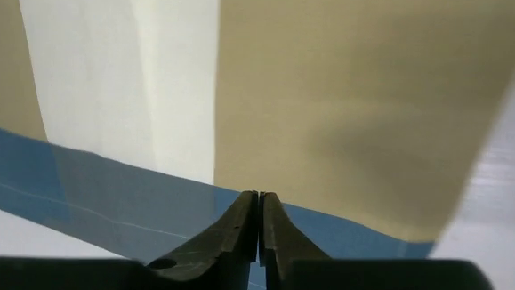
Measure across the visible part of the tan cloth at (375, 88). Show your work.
True span: about 14.3 cm
Endpoints: (217, 83), (504, 93)
Span in pixels = sqrt((504 - 217)^2 + (93 - 83)^2) = 287 px
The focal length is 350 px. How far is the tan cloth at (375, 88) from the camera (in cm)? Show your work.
Depth = focal length * true span / span in pixels = 350 * 14.3 / 287 = 17.4 cm
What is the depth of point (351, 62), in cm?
17.1
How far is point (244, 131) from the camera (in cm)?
20.7
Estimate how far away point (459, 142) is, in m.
0.173
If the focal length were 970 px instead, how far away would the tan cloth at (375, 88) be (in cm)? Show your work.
Depth = focal length * true span / span in pixels = 970 * 14.3 / 287 = 48.3 cm
